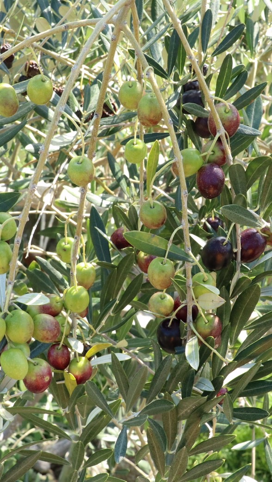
### Could you tell me how far apart the fruit stalk near (x=177, y=158) and the dark purple olive near (x=210, y=181) really are?
(a) 4.6 centimeters (b) 9.8 centimeters
a

### What depth does the camera see the silvery green leaf near (x=192, y=352) at?
(a) 34.1 centimeters (b) 49.0 centimeters (c) 100.8 centimeters (d) 70.3 centimeters
b

### What's the depth to the narrow green leaf near (x=155, y=245)?
(a) 27.0 centimeters (b) 49.8 centimeters
b

### In the actual world, the silvery green leaf near (x=192, y=352) is how far from the narrow green leaf near (x=155, y=245)?
(a) 3.6 centimeters (b) 13.1 centimeters (c) 6.9 centimeters (d) 25.1 centimeters
c

### The fruit stalk near (x=177, y=158) is how far from the camera?
(a) 103.0 centimeters (b) 47.0 centimeters (c) 21.5 centimeters
b

### What depth would a depth sensor at the camera report for the dark purple olive near (x=210, y=181)?
(a) 27.3 centimeters (b) 50.9 centimeters
b

### Estimate the distance from the camera to pixel (x=60, y=358).
(a) 53.8 centimeters (b) 13.4 centimeters (c) 6.7 centimeters (d) 26.9 centimeters
a

### Along the viewing direction, how far away is pixel (x=200, y=300)?
(a) 136.6 centimeters (b) 82.9 centimeters (c) 225.2 centimeters (d) 50.3 centimeters
d

